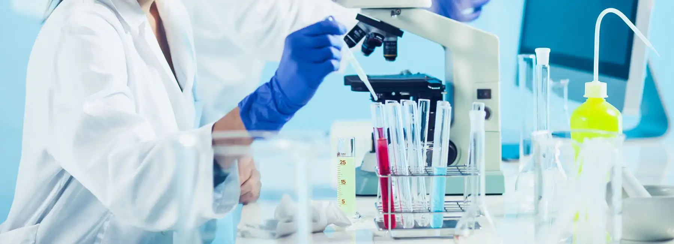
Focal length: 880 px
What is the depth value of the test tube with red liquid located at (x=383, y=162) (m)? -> around 1.020 m
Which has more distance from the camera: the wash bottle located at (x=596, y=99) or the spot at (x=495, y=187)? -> the spot at (x=495, y=187)
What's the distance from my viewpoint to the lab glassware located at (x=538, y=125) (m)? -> around 1.101 m
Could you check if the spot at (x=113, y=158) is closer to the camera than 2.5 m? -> yes
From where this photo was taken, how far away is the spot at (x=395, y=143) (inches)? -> around 41.1 in
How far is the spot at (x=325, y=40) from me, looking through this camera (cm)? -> around 114.6 cm
